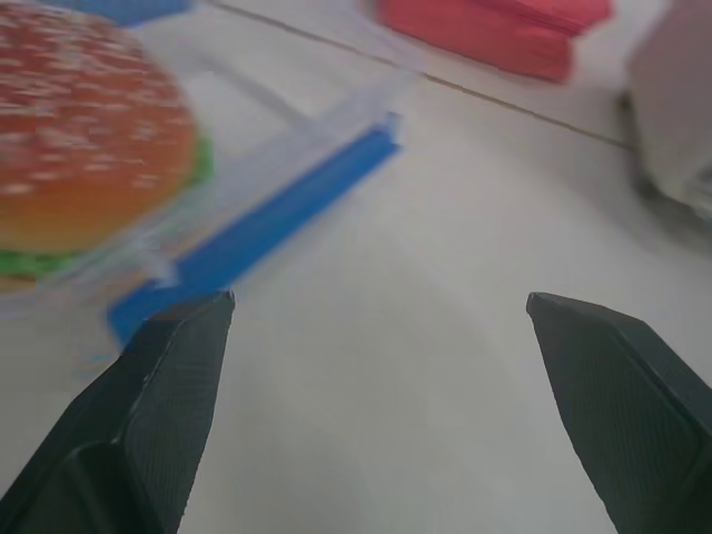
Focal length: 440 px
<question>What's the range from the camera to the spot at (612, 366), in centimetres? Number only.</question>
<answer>7</answer>
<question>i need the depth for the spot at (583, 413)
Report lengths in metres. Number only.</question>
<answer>0.08</answer>
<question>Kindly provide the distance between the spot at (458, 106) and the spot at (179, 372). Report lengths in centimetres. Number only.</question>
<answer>23</answer>
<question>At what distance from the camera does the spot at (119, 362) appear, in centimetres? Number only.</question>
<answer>7</answer>
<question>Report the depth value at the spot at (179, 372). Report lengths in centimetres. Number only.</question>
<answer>7</answer>
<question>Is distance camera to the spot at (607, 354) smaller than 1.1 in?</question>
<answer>No.</answer>
